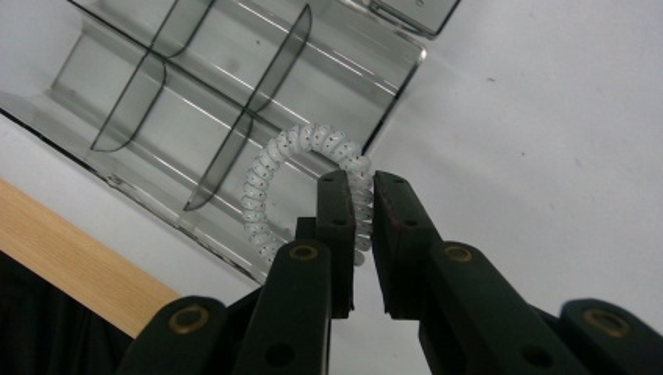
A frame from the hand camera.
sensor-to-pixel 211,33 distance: 19.2 cm
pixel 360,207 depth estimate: 11.0 cm
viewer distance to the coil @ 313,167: 18.8 cm
